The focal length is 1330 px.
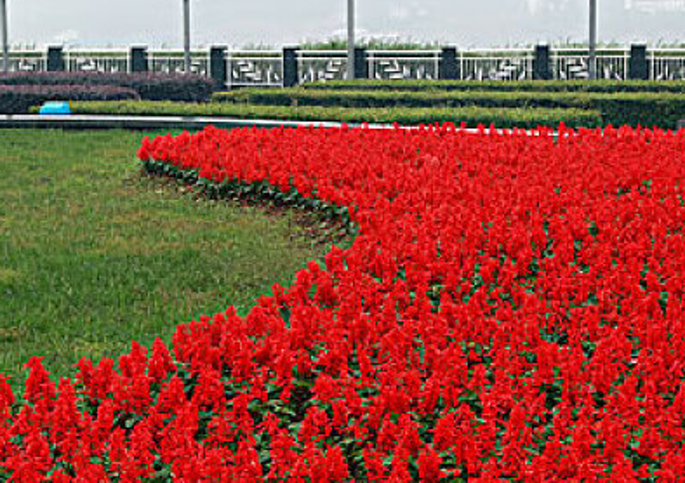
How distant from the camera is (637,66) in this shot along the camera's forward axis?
28.1 meters

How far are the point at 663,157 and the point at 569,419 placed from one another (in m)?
5.66

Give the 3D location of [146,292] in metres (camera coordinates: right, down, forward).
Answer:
(-1.16, 0.31, 8.03)

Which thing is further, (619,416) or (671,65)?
(671,65)

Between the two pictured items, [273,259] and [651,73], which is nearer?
[273,259]

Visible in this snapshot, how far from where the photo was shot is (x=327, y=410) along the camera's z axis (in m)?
5.32

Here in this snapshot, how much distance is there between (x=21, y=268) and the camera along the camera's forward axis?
28.5ft

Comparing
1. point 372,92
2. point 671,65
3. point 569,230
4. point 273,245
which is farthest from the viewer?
point 671,65

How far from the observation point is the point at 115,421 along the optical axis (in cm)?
542

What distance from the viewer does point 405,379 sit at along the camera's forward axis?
5230 mm

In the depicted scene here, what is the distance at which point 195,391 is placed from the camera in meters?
5.58

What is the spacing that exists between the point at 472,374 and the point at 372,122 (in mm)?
10311

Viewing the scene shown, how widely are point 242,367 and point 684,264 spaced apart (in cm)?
277

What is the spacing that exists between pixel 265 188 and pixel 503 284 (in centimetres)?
435

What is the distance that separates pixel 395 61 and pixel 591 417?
24527 mm

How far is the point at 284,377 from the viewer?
5526 millimetres

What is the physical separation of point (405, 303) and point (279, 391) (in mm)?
1253

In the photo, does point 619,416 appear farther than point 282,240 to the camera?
No

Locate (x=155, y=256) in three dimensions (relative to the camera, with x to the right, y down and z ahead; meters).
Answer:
(-1.25, 0.10, 9.03)

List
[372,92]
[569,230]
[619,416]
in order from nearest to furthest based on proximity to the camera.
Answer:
[619,416] → [569,230] → [372,92]

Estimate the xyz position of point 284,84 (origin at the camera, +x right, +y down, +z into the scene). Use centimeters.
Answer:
(-128, -348, 2957)

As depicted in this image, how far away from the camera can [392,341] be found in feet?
18.9

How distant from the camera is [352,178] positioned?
33.7 feet
